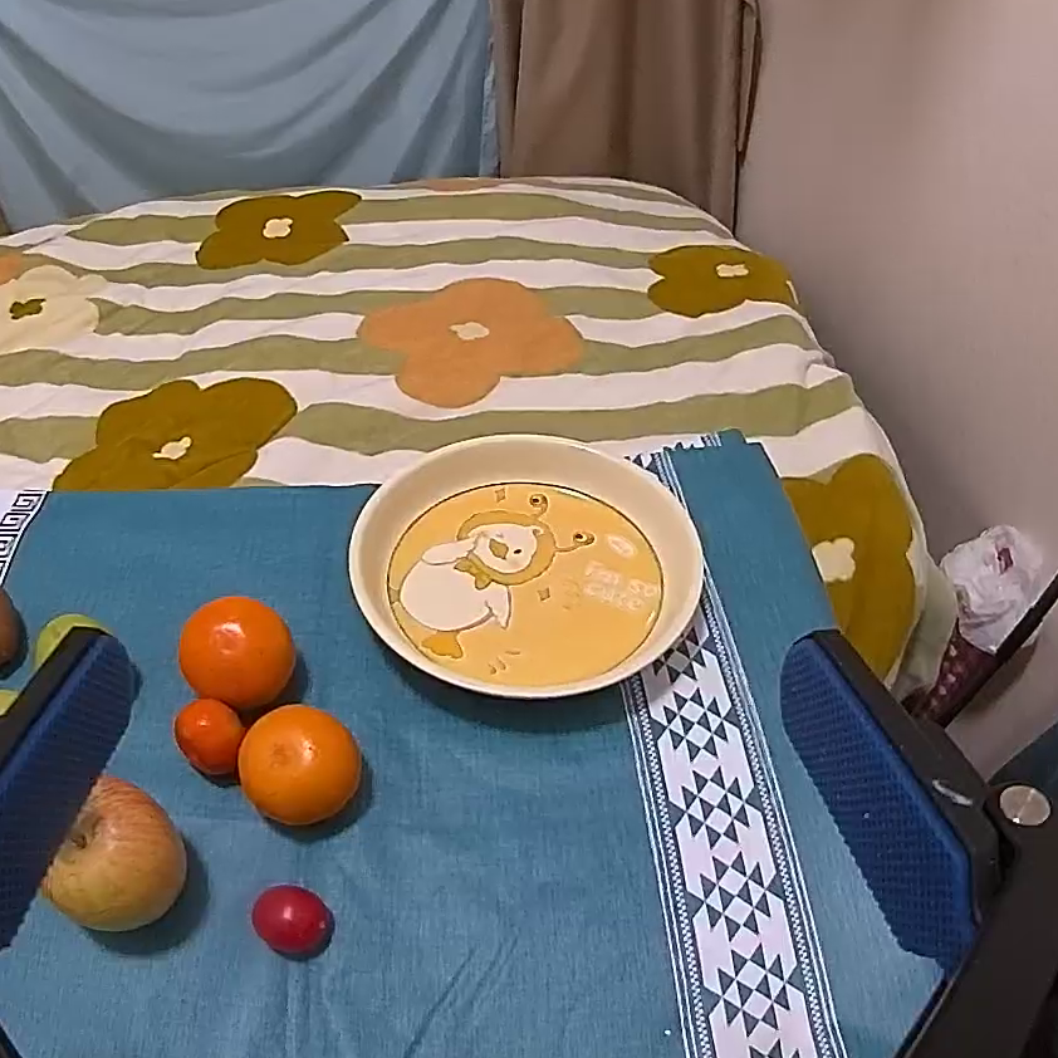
Where would you grab the small red fruit at (293, 920), its left or right side, to pull it in toward the middle of the image? right
To bring the small red fruit at (293, 920) to the middle of the view, should the viewport pan right or left? left
